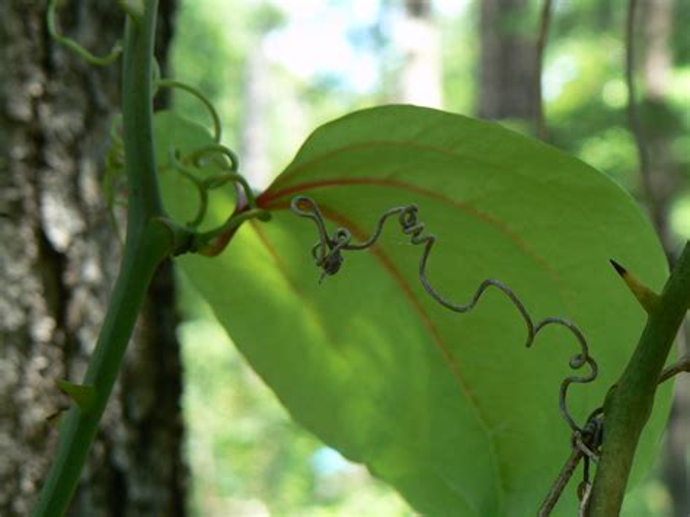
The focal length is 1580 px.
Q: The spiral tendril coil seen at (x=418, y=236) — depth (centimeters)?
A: 23.7 cm
